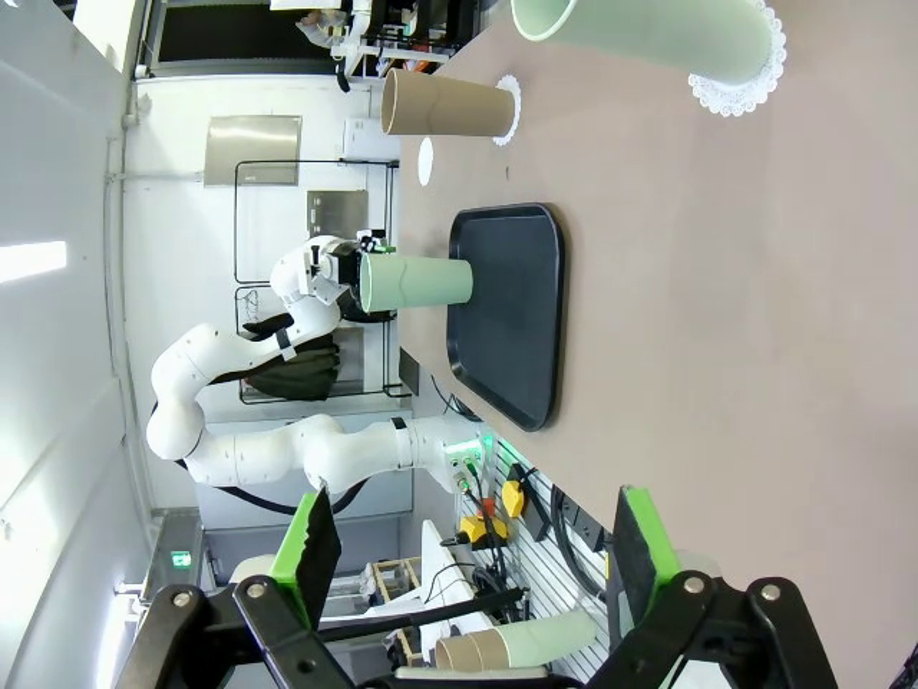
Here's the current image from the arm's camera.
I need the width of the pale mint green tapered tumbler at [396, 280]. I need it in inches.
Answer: Looks like 2.8 in.
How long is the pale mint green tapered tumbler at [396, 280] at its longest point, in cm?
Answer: It measures roughly 16.5 cm.
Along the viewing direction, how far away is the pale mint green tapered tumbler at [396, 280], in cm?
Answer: Estimated at 71.5 cm.
